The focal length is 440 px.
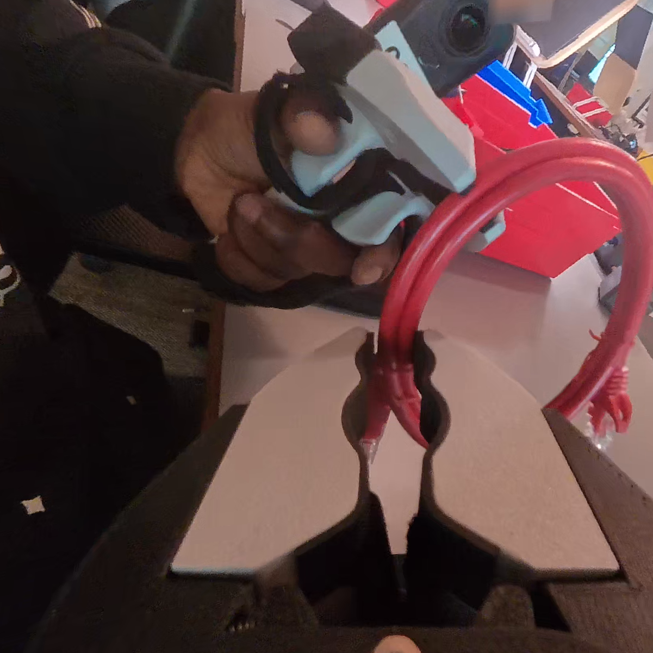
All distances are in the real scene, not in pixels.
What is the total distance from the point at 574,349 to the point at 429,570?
345 mm

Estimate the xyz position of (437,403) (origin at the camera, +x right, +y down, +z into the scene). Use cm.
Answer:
(2.6, 1.7, 9.4)

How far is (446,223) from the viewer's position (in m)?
0.115

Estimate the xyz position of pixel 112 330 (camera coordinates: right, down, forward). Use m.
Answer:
(-0.127, 0.004, 0.294)

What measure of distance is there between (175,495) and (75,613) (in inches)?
0.80

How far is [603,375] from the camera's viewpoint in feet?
0.503

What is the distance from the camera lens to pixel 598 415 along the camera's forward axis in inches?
6.36

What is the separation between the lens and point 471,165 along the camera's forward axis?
0.108 m

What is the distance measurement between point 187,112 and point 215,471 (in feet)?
0.695

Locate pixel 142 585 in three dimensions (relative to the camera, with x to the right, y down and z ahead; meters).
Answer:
(-0.025, 0.037, 0.063)

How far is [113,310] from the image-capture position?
111.0 cm

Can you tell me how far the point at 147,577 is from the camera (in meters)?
0.064

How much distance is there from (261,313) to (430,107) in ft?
0.534

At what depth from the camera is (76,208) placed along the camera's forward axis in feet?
1.003

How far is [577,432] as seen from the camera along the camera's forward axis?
0.080 metres

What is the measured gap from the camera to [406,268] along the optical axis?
12.2cm

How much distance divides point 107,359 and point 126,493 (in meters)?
0.084
